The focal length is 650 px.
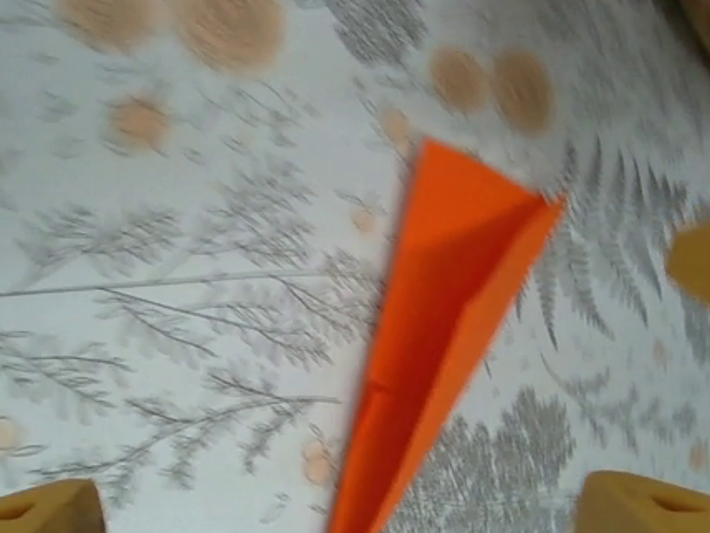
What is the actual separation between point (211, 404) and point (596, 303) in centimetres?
20.4

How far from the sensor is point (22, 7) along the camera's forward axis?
18.8 cm

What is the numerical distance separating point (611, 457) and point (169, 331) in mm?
233

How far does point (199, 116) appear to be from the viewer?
0.217m

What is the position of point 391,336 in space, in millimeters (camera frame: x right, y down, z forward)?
(14, 27, 250)

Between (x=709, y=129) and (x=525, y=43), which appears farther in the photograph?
(x=709, y=129)

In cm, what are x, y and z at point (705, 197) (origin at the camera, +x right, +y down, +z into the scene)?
(20.6, -4.0, 38.9)

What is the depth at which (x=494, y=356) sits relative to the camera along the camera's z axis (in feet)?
0.939

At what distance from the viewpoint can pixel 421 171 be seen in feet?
0.854

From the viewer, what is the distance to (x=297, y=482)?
22.9cm

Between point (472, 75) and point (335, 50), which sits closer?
point (335, 50)

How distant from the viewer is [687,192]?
379 mm

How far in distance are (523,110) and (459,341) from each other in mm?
125

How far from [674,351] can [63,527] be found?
35.2 cm

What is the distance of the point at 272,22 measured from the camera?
23.5 cm

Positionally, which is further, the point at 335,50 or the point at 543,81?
the point at 543,81

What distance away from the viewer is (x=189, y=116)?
0.215 m

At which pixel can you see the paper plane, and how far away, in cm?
[442, 348], 25.9 cm
